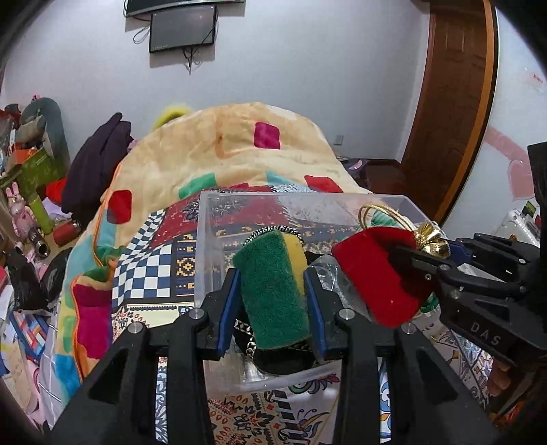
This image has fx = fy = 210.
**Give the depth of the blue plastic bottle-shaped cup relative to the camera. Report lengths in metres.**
Can't see any blue plastic bottle-shaped cup.

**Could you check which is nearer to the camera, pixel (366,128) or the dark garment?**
The dark garment.

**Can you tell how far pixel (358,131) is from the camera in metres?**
About 1.667 m.

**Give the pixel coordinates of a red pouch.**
(376,277)

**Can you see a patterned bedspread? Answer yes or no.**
Yes.

